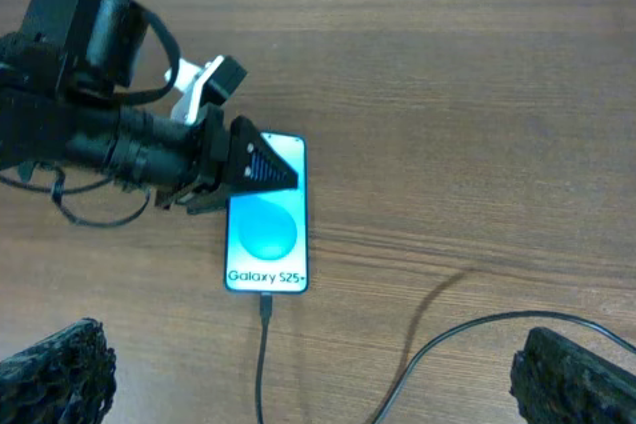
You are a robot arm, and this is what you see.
> How far is the phone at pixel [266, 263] from the end of the gripper fingers? No need to be exact.
29 cm
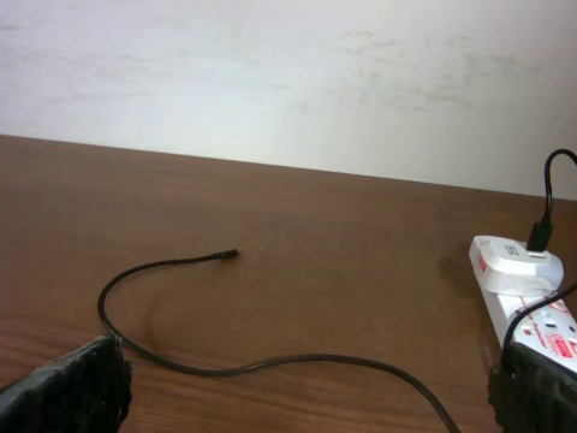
> How far is the white adapter at pixel [518, 274] from the end of the gripper fingers? No need to be exact.
30 cm
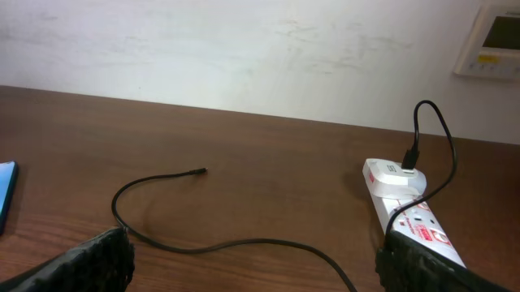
> How far is the white adapter at pixel [396, 185] from the end of the gripper fingers? No need to be exact.
30 cm
